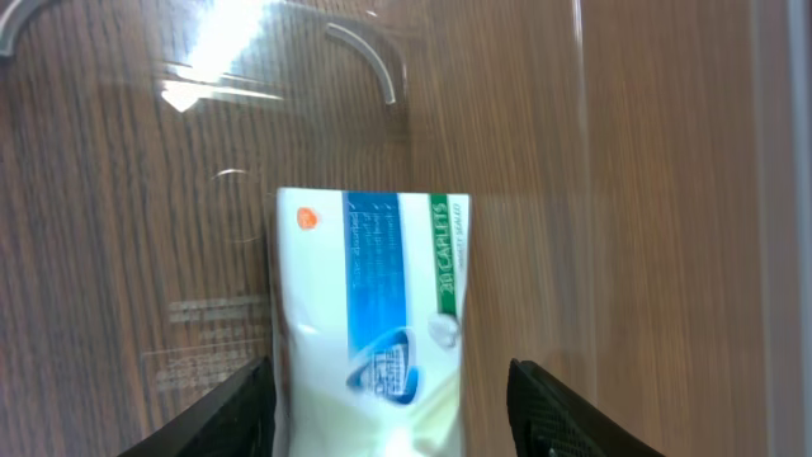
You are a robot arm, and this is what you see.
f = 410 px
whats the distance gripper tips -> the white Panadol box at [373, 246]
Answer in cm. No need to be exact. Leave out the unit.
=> 3
